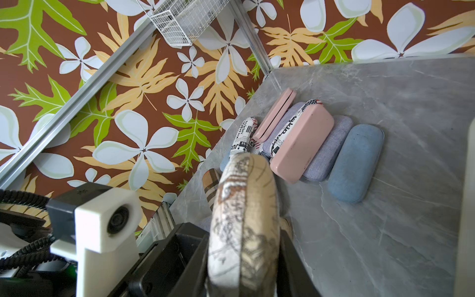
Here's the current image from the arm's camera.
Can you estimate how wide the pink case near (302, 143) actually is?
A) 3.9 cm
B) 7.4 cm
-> B
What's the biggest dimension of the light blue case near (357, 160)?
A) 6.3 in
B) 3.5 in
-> A
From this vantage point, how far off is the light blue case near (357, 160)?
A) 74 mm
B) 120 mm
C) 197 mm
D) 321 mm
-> D
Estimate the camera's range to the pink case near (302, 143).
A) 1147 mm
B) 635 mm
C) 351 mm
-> C
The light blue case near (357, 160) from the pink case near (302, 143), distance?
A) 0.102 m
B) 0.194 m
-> A
